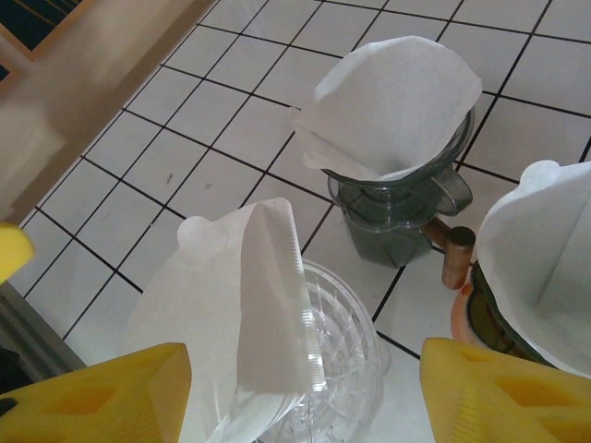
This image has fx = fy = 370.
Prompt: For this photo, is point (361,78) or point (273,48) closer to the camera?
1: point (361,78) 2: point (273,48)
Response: 1

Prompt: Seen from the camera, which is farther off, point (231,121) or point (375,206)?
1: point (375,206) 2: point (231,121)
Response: 2

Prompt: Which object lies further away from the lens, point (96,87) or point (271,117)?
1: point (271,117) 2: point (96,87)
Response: 2

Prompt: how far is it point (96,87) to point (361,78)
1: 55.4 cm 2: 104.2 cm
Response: 1

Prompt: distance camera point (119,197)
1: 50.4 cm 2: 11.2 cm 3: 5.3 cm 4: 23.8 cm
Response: 1

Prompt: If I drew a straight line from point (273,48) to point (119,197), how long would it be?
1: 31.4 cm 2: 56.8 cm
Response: 1

